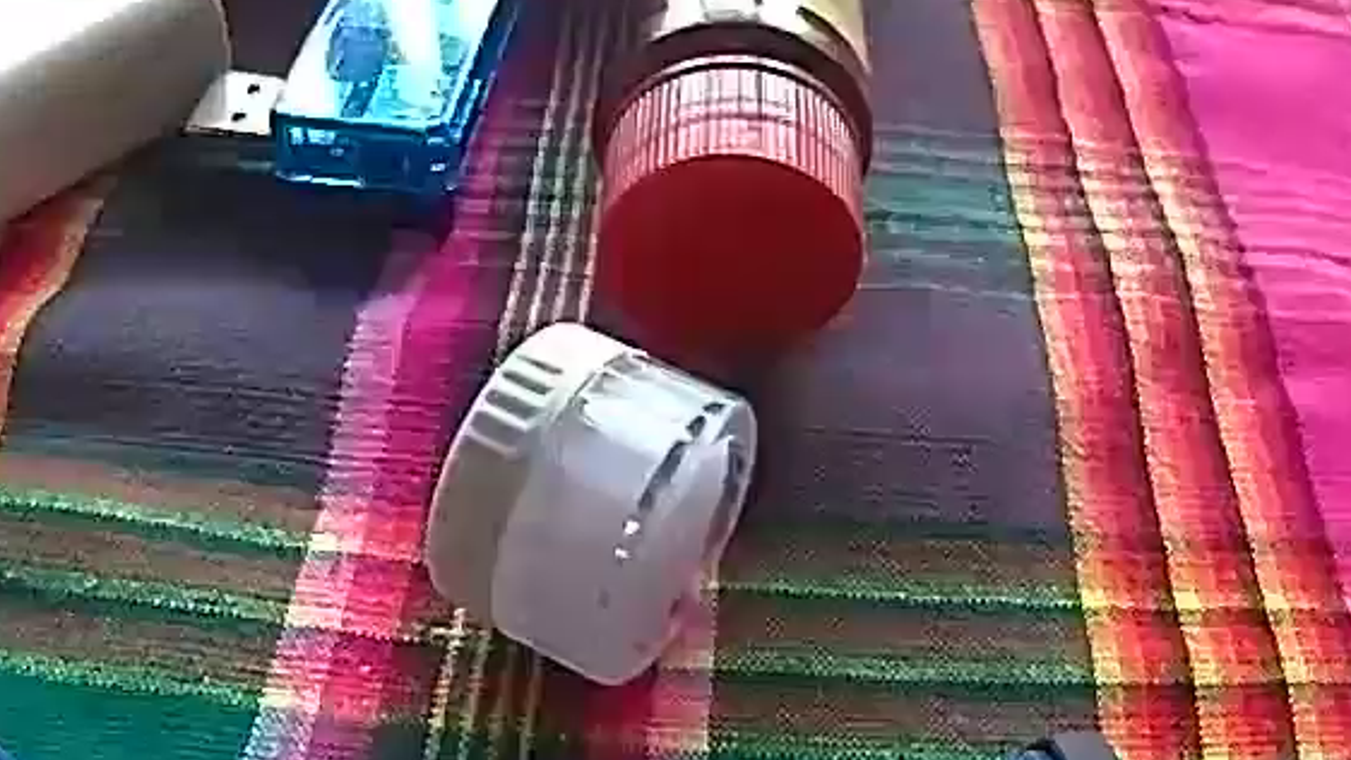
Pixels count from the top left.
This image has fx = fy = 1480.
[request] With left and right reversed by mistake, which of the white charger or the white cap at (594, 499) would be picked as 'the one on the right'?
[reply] The white charger
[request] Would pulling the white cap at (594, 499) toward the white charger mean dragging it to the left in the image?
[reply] Yes
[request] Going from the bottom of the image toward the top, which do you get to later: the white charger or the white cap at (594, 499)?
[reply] The white charger
